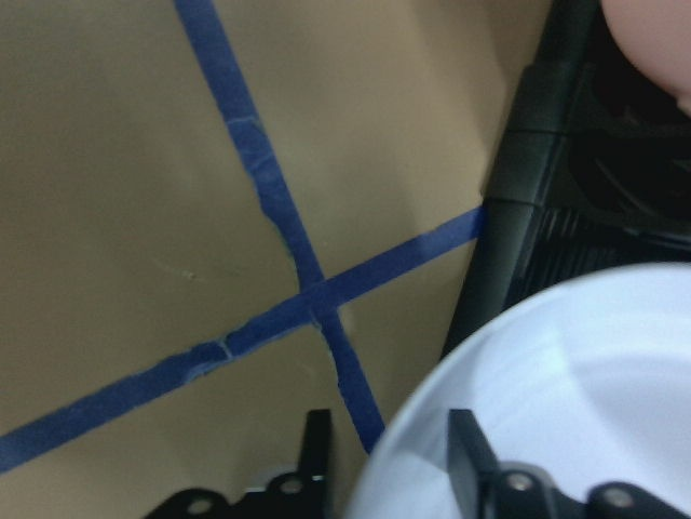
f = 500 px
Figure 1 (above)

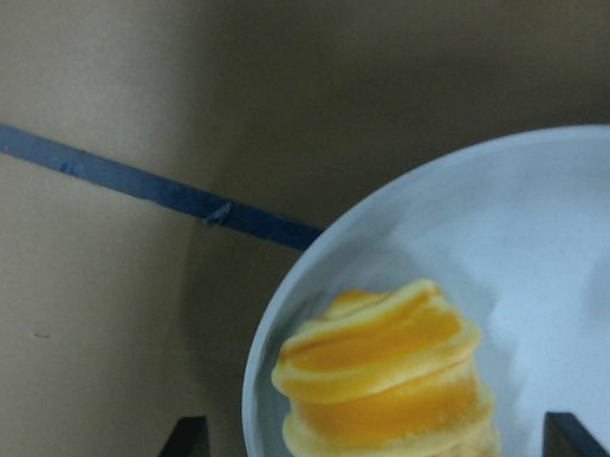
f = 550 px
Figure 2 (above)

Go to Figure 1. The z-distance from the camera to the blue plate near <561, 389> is 18.0 centimeters.
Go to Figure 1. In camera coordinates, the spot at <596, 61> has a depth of 18.0 centimeters.
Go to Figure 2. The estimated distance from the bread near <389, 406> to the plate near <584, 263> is 7.9 centimeters.
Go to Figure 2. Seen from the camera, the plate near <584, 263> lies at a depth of 17.3 centimeters.
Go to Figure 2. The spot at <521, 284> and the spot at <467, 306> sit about 1.9 centimeters from each other.
